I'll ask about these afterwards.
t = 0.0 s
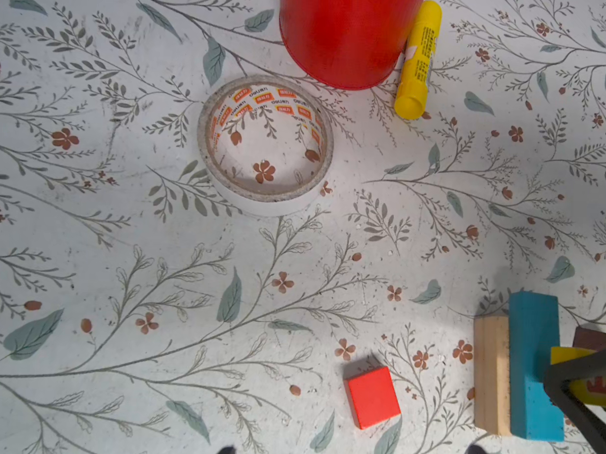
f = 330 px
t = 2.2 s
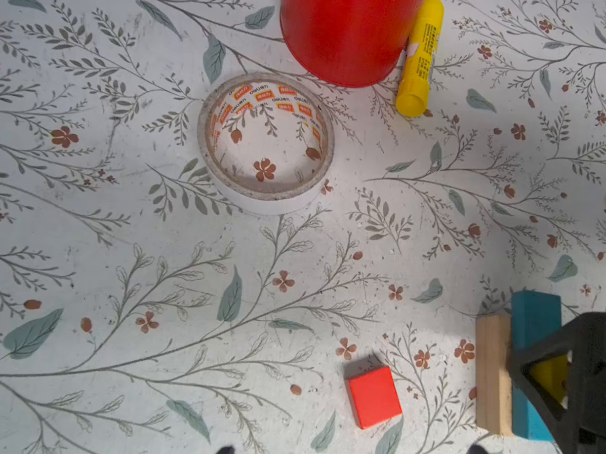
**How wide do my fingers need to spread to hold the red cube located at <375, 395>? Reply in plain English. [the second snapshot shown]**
From the image, the width of the red cube located at <375, 395> is estimated at 31 mm.

